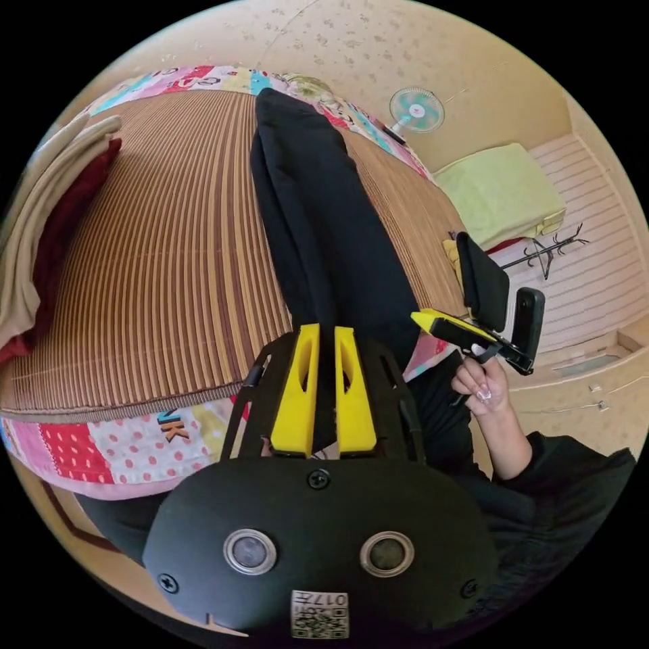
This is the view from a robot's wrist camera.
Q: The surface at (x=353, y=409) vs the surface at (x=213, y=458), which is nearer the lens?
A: surface at (x=353, y=409)
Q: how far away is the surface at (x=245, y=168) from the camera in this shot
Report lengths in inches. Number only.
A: 8
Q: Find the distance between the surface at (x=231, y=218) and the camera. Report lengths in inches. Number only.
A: 7
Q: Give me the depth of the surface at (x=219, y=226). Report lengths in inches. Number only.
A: 7
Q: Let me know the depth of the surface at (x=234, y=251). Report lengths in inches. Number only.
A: 7
